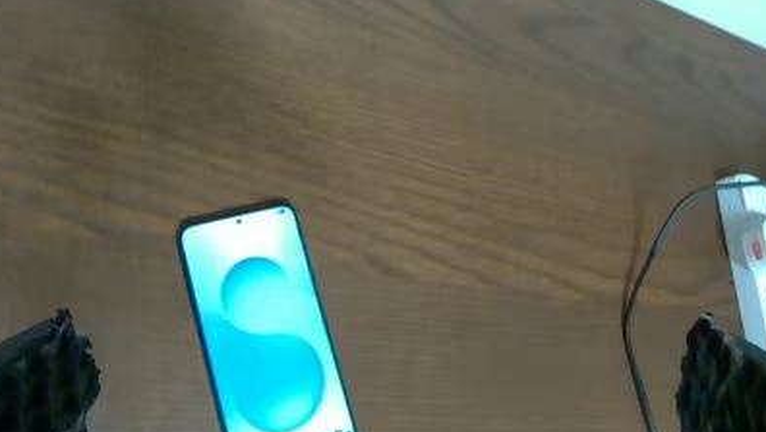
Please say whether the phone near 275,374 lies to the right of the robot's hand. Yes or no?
no
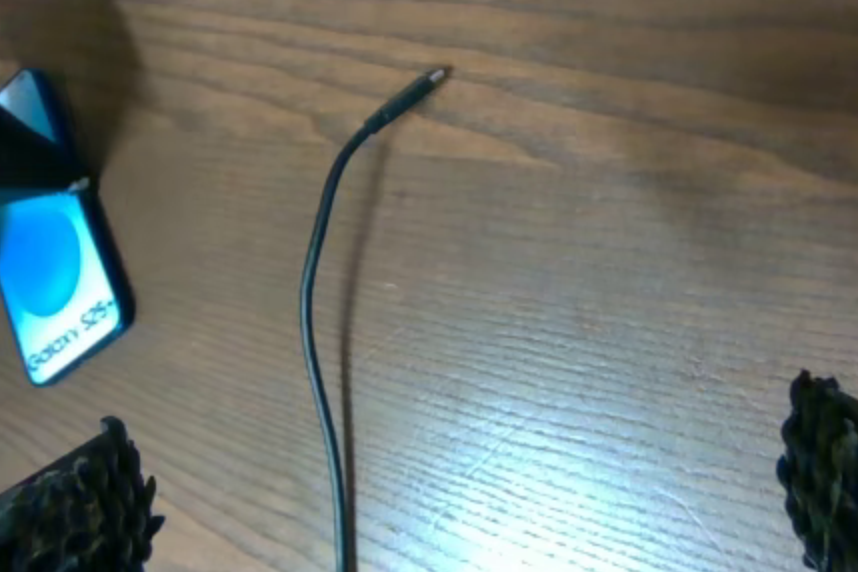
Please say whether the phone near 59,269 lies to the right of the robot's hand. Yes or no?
no
